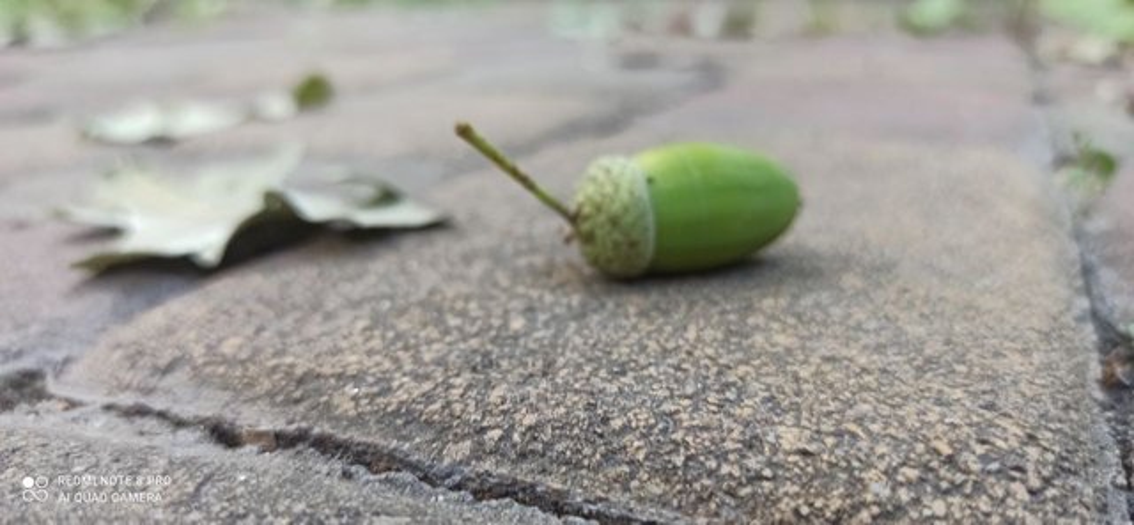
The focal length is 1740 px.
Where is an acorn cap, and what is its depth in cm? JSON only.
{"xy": [615, 217], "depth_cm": 24.3}
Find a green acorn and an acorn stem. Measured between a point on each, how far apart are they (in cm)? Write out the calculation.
Green acorn: pixel (670, 204), depth ~ 24.4 cm
Acorn stem: pixel (512, 169), depth ~ 24.0 cm
Difference in the image plane ~ 2.2 cm
Depth difference = 24.4 - 24.0 = 0.4 cm
Straight-line distance = sqrt(difference in the image plane**2 + depth difference**2) = sqrt(2.2**2 + 0.4**2) = 2.2 cm
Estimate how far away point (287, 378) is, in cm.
21.3
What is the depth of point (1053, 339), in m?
0.218
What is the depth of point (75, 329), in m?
0.235
